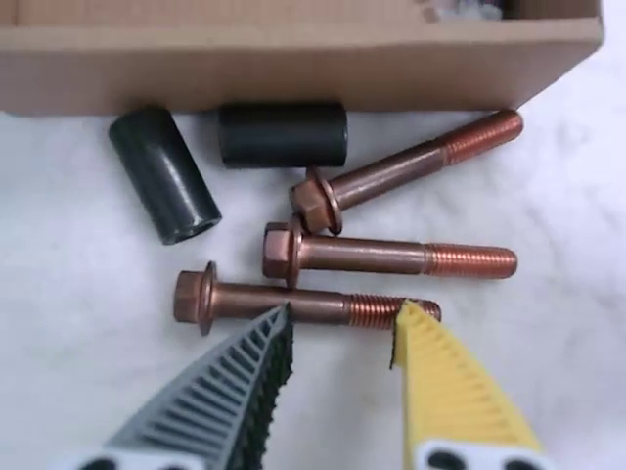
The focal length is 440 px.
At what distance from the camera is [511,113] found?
0.18m

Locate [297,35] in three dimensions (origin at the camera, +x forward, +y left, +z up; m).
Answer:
(0.126, 0.004, 0.057)

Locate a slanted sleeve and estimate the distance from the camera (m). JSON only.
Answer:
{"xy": [163, 176], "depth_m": 0.157}

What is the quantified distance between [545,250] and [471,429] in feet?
0.45

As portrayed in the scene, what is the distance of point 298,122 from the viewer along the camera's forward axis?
0.525 ft

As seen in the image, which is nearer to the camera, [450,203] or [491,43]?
[491,43]

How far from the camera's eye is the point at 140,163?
0.515 feet

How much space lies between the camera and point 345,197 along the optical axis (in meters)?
0.17

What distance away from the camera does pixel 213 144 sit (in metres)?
0.18

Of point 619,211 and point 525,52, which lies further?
point 619,211

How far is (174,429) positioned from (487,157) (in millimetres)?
163

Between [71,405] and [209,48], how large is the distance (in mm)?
136

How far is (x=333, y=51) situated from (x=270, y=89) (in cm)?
3.3

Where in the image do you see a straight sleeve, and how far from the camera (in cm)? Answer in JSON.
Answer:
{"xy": [285, 133], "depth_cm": 16.0}

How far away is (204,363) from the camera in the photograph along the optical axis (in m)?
0.10

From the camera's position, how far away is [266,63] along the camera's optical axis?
0.445 ft

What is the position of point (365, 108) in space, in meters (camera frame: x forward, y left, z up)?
(0.182, -0.022, 0.052)

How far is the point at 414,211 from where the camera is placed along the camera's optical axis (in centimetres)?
18.4
